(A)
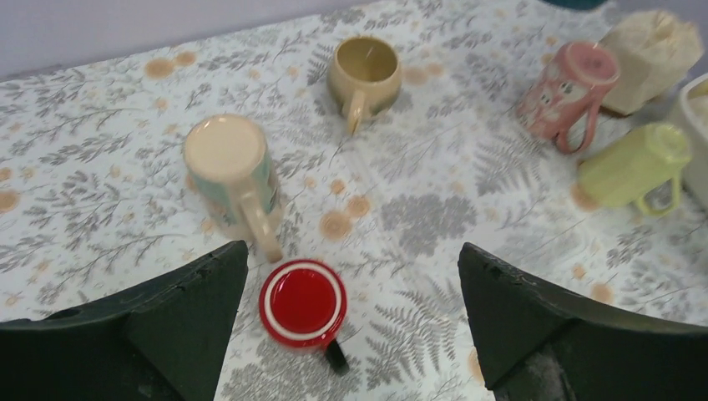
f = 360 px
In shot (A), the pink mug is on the right.
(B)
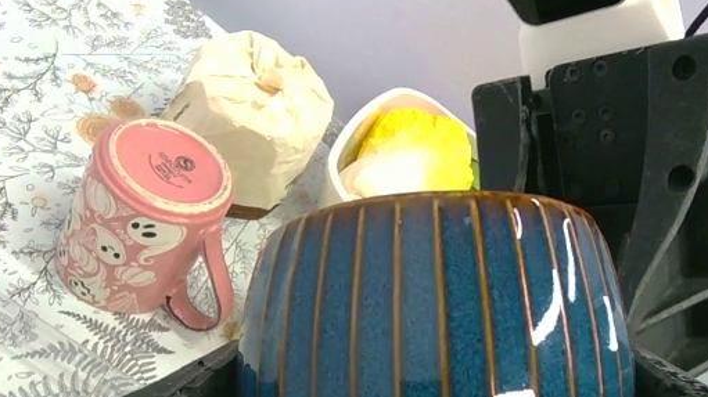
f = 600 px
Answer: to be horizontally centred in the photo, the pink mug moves right.
